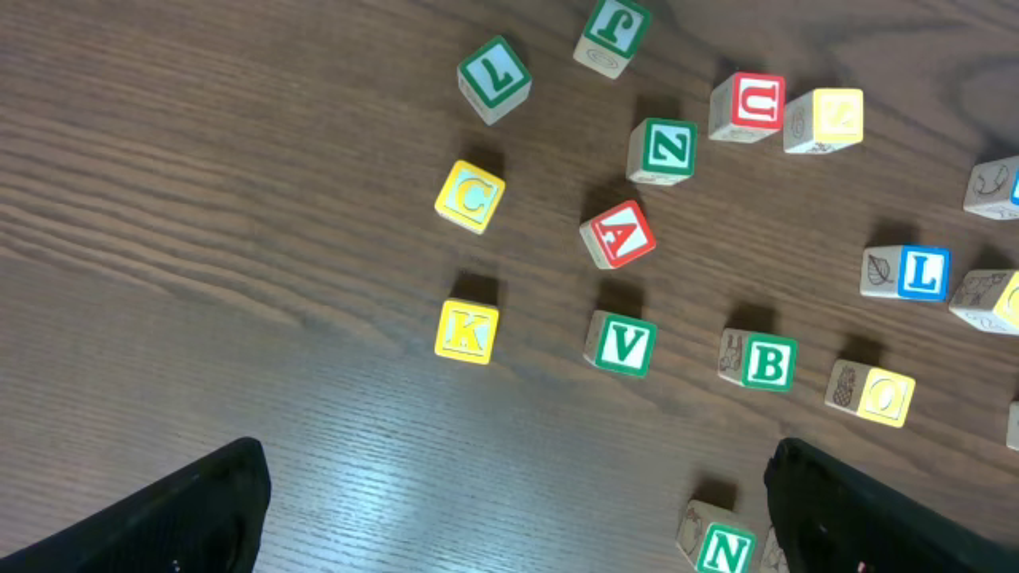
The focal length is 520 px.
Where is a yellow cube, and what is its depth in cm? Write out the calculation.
Position in the image: (472, 190)
Opposite edges: (456, 223), (482, 171)
Size in pixels = sqrt((482 - 456)^2 + (223 - 171)^2) = 58 px
Physical size ≈ 3.1 cm
Depth = focal length * physical size / size in pixels = 520 * 3.1 / 58 = 27.8 cm
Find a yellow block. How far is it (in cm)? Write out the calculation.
Position in the image: (889, 387)
Opposite edges: (879, 422), (893, 373)
Size in pixels = sqrt((893 - 879)^2 + (422 - 373)^2) = 51 px
Physical size ≈ 2.9 cm
Depth = focal length * physical size / size in pixels = 520 * 2.9 / 51 = 29.6 cm
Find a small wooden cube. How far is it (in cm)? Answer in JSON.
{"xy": [494, 77], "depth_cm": 27.5}
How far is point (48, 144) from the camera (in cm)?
28.9
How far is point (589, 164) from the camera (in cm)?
31.1
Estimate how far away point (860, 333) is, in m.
0.325
